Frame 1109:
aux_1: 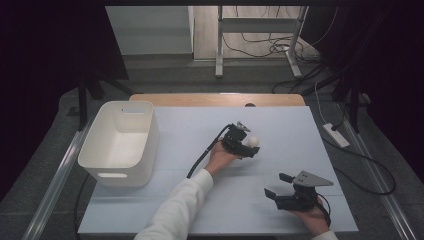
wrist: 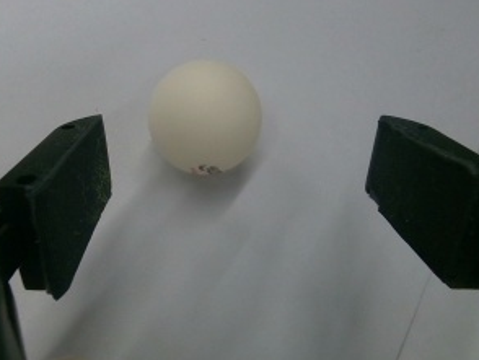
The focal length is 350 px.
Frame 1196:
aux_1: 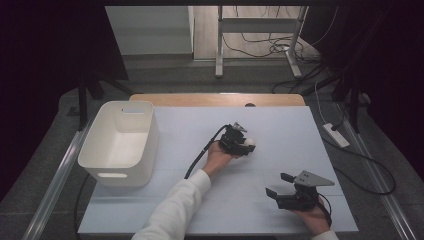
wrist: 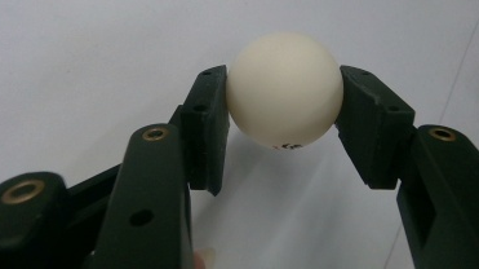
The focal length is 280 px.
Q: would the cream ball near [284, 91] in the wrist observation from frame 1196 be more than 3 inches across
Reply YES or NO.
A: NO
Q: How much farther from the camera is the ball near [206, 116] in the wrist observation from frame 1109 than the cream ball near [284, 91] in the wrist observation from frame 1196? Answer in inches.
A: 1.1 inches
